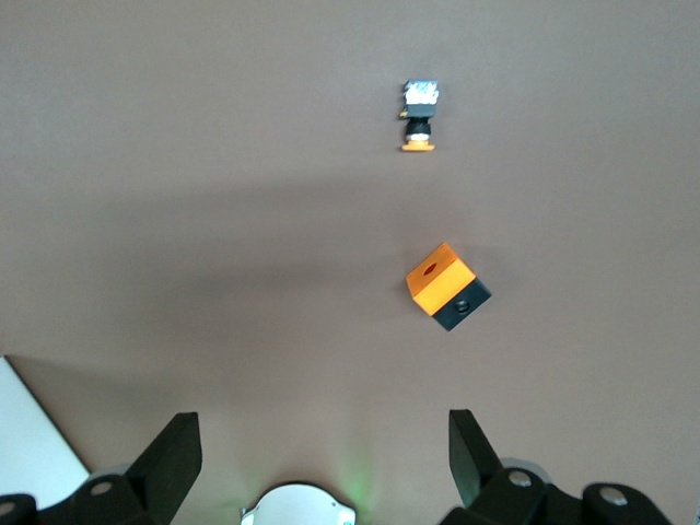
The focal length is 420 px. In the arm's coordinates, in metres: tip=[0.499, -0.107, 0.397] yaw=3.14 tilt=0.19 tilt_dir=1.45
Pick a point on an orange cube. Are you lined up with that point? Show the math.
Orange cube: pixel (446, 284)
Spot straight below the gripper: (347, 216)
Error right in the image ≈ 0.117 m
Error up in the image ≈ -0.070 m
Image right, in the arm's axes = (cos(yaw), sin(yaw)) = (cos(3.14), sin(3.14)) = (-1.000, 0.002)
Image up, in the arm's axes = (-sin(yaw), cos(yaw)) = (-0.002, -1.000)
Move = error right × image right + error up × image up = 0.117 × (-1.000, 0.002) + (-0.070) × (-0.002, -1.000) = (-0.117, 0.070) m
New position = tip + move = (0.499, -0.107) + (-0.117, 0.070) = (0.382, -0.037) m
Distance to move = √((-0.117)² + 0.070²) = 0.136 m
Lined up (within 0.02 m)? 0.136 ≥ 0.02, so no
